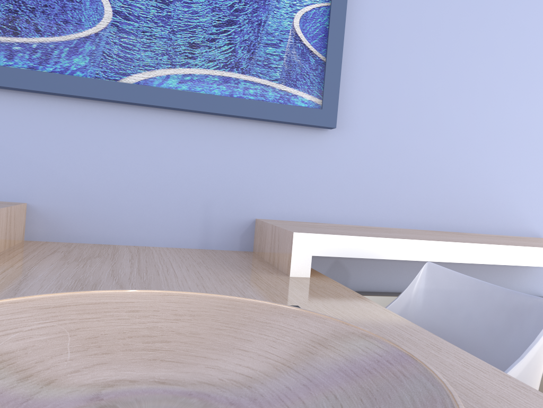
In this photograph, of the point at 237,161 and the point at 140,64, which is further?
the point at 237,161

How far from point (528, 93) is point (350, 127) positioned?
0.84m

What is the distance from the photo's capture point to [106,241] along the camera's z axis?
5.23 ft

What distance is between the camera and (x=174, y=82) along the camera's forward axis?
1560 millimetres

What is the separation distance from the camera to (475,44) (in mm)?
1924

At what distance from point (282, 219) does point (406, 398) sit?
53.6 inches

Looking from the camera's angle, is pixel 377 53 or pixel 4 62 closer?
pixel 4 62

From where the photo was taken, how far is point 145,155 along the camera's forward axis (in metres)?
1.61

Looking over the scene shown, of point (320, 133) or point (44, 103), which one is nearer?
point (44, 103)

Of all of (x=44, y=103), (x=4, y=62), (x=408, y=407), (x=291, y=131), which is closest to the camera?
(x=408, y=407)

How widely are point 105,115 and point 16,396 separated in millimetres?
1288

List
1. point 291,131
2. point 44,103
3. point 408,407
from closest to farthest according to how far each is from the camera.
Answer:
point 408,407, point 44,103, point 291,131

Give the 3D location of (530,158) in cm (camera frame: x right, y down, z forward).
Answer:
(111, -20, 202)

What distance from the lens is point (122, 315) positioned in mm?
583

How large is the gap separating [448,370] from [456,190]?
4.59ft

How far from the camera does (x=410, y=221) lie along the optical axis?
6.20 feet

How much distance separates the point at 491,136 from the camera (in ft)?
6.45

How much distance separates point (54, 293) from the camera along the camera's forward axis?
1.88ft

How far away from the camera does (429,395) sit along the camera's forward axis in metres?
0.39

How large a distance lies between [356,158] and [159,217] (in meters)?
0.77

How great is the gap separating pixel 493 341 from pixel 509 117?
125cm

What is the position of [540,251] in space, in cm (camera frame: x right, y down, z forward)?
(85, 15, 149)

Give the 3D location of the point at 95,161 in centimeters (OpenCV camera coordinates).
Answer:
(-59, -14, 157)
